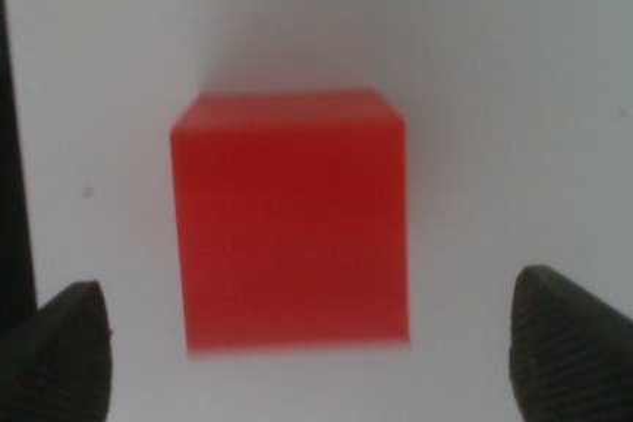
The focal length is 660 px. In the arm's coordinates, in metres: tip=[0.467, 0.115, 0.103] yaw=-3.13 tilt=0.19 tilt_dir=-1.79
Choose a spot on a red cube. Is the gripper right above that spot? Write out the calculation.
Red cube: at (290, 220)
Where the gripper would land: (306, 283)
Gap right in the picture ≈ -0.003 m
Gap up in the picture ≈ 0.014 m
Picture right, in the arm's axes = (cos(yaw), sin(yaw)) = (cos(-3.13), sin(-3.13)) = (-1.000, -0.012)
Picture up, in the arm's axes = (-sin(yaw), cos(yaw)) = (0.012, -1.000)
Move = gap right * picture right + gap up * picture up = -0.003 * (-1.000, -0.012) + 0.014 * (0.012, -1.000) = (0.003, -0.014) m
New position = tip + move = (0.467, 0.115) + (0.003, -0.014) = (0.470, 0.101) m
Distance to move = sqrt(0.003^2 + (-0.014)^2) = 0.014 m
Lined up (within 0.02 m)? 0.014 < 0.02, so yes
